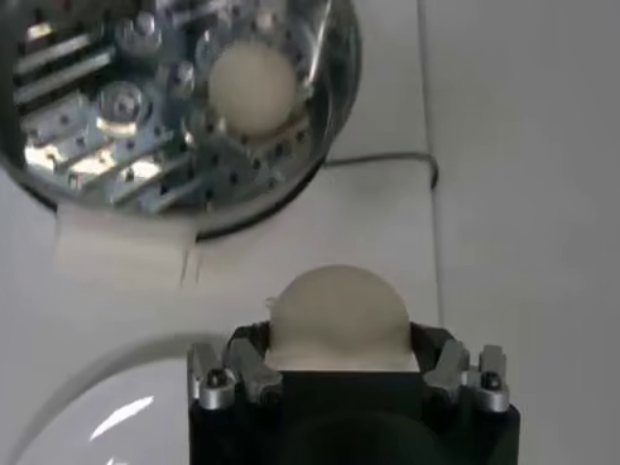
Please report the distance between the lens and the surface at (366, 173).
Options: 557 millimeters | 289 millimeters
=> 557 millimeters
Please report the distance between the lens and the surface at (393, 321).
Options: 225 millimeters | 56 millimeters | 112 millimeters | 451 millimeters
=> 225 millimeters
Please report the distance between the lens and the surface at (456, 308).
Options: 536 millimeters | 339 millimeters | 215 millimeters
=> 536 millimeters
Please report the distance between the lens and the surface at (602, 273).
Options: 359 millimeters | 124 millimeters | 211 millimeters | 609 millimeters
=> 609 millimeters
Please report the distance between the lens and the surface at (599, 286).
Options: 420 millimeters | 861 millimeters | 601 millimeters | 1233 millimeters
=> 601 millimeters
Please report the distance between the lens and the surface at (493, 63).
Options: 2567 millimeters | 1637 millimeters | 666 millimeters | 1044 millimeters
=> 666 millimeters
